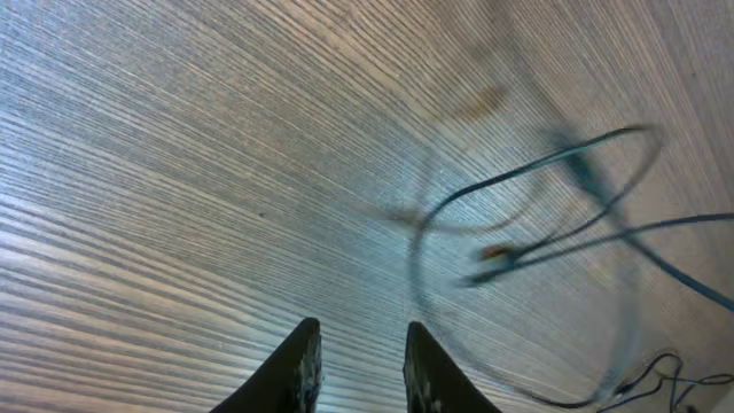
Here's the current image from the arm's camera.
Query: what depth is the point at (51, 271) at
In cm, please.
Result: 17 centimetres
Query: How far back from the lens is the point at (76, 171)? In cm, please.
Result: 15 centimetres
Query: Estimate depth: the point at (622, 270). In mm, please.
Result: 357 millimetres
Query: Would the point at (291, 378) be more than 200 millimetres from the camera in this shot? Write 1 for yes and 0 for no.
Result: 0
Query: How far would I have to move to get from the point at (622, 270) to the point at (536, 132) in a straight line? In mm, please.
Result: 207 millimetres
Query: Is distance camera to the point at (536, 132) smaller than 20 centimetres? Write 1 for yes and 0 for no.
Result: 0
